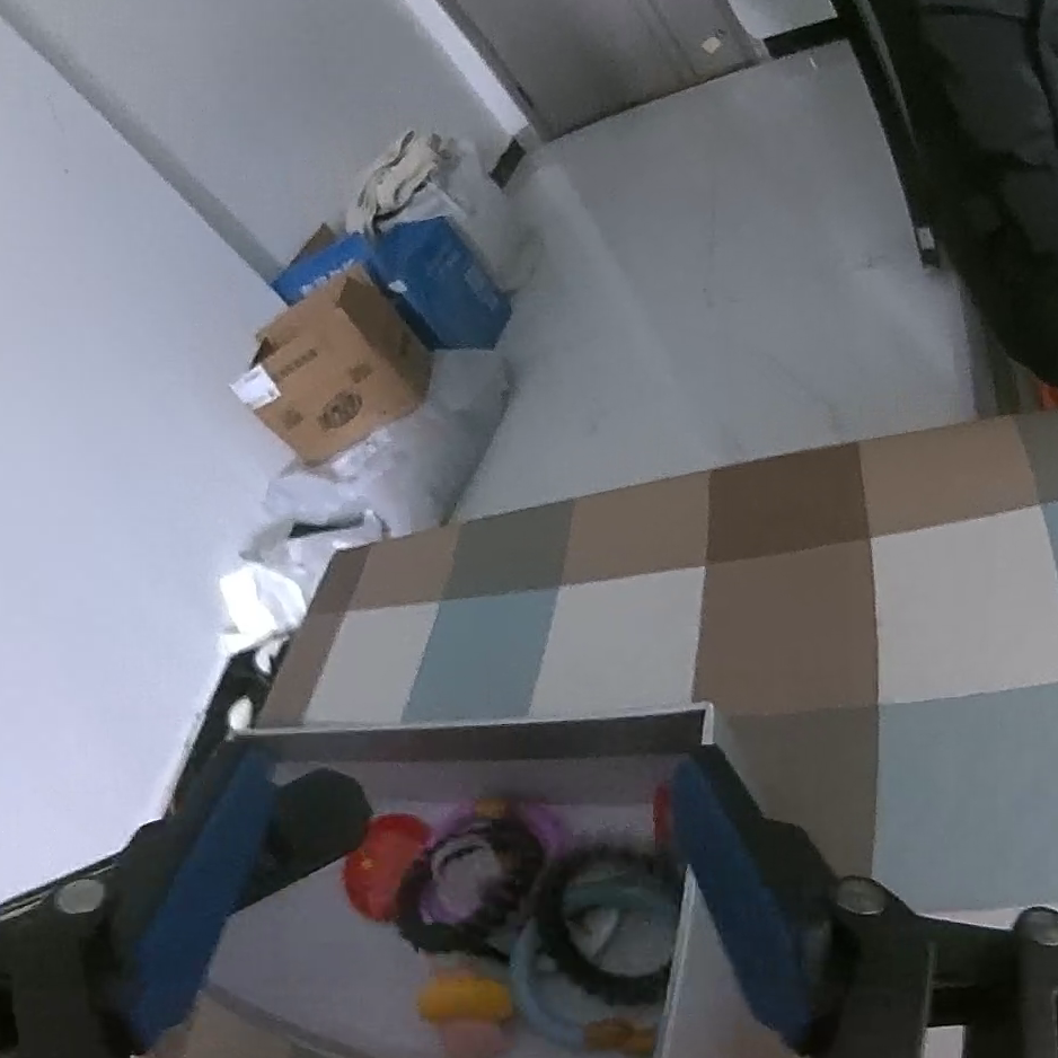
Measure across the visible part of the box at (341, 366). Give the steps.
True size ≈ 29.1 cm
Edge pixels: (267, 426), (401, 319)
Size in pixels = √((401 − 267)² + (426 − 319)²) = 171 px
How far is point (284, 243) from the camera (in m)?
1.32
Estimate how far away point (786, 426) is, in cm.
81.8
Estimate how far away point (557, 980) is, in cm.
17.4
